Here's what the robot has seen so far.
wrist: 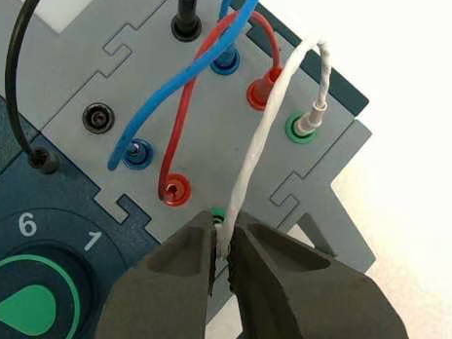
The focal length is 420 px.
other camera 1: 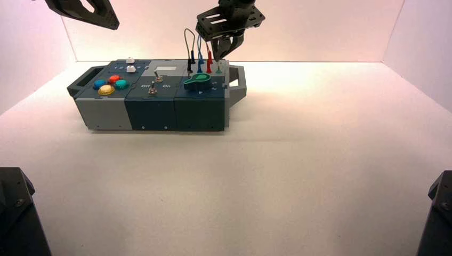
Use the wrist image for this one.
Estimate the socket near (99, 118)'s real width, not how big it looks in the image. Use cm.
1.4 centimeters.
